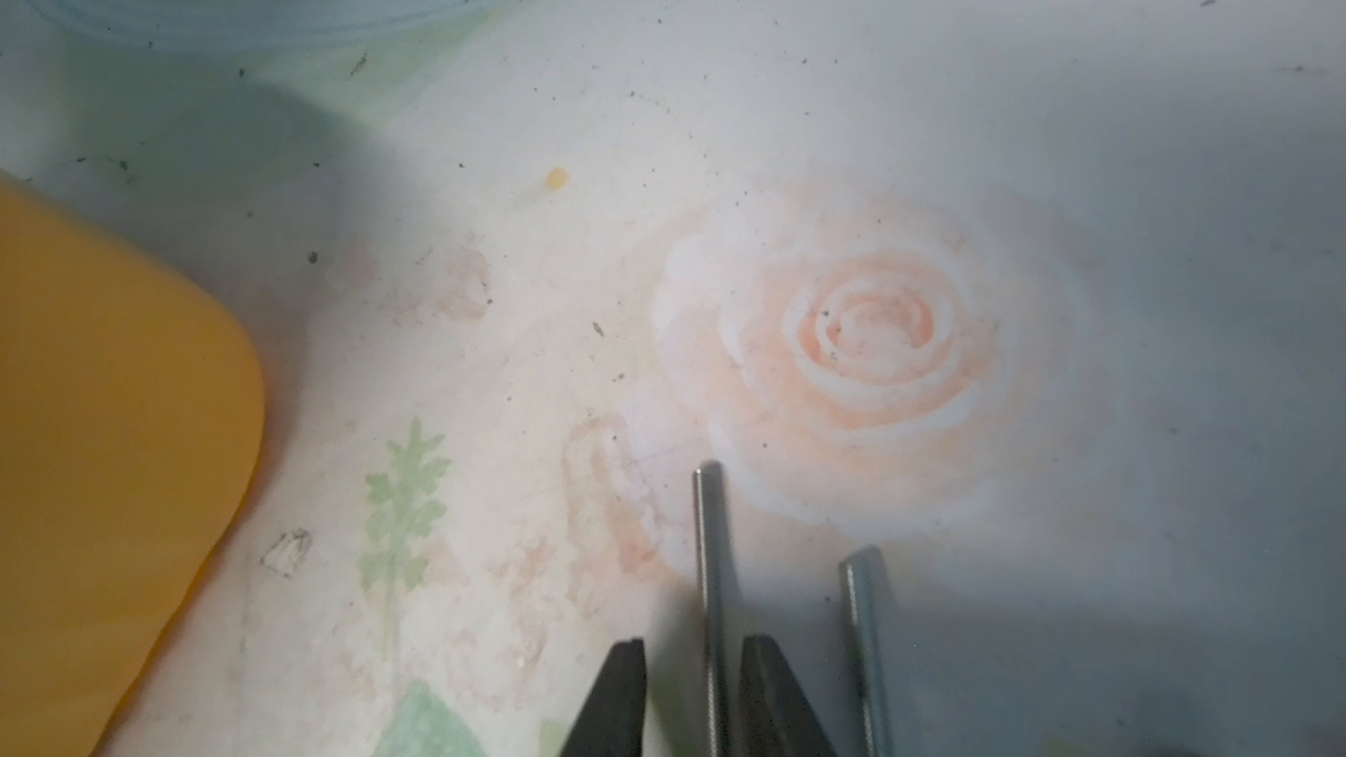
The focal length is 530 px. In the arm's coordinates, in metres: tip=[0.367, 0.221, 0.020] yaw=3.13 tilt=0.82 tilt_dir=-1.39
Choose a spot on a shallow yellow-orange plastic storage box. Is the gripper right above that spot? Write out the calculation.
Shallow yellow-orange plastic storage box: at (88, 372)
Going straight down, the gripper lands at: (687, 651)
Error right in the picture ≈ -0.101 m
Error up in the picture ≈ 0.043 m
Picture right, in the arm's axes = (cos(yaw), sin(yaw)) = (cos(3.13), sin(3.13)) = (-1.000, 0.012)
Picture up, in the arm's axes = (-sin(yaw), cos(yaw)) = (-0.012, -1.000)
Move = error right × picture right + error up × picture up = -0.101 × (-1.000, 0.012) + 0.043 × (-0.012, -1.000) = (0.100, -0.044) m
Goal = tip + move = (0.367, 0.221) + (0.100, -0.044) = (0.467, 0.177) m
Length of the move = √(0.100² + (-0.044)²) = 0.109 m
Lined up (within 0.02 m)? 0.109 ≥ 0.02, so no
